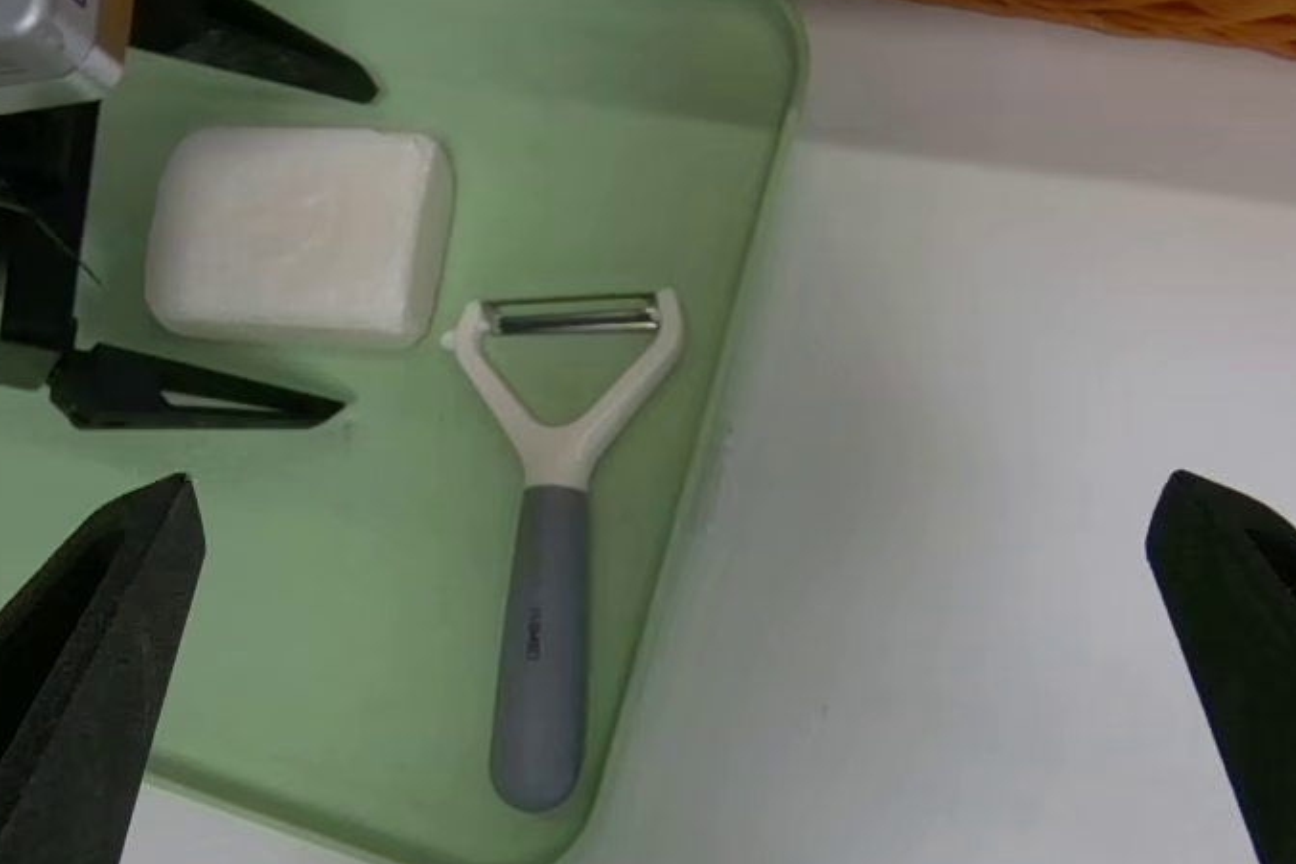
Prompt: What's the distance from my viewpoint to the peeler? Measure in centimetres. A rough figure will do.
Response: 32 centimetres

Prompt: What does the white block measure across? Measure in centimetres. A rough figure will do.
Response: 6 centimetres

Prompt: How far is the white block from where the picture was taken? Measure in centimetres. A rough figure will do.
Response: 35 centimetres

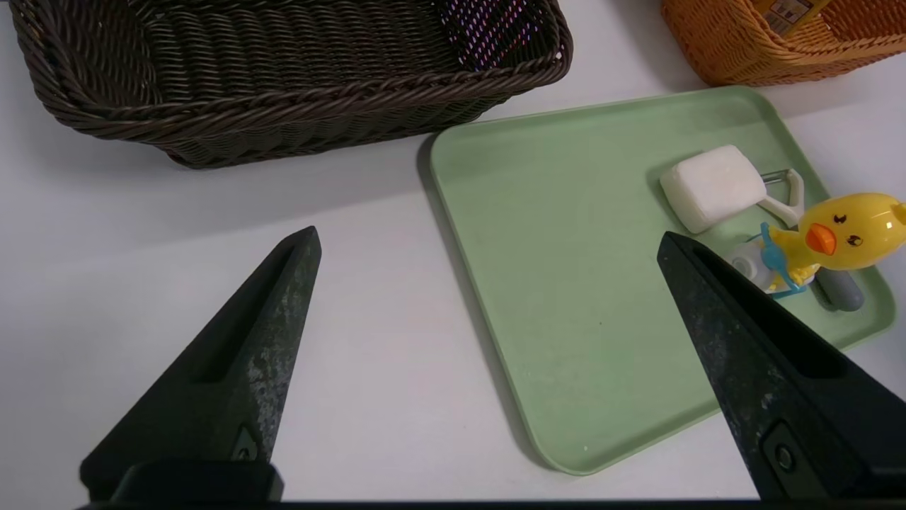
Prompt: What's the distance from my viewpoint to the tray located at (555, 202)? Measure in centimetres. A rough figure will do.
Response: 37 centimetres

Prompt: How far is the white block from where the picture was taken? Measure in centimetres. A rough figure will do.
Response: 38 centimetres

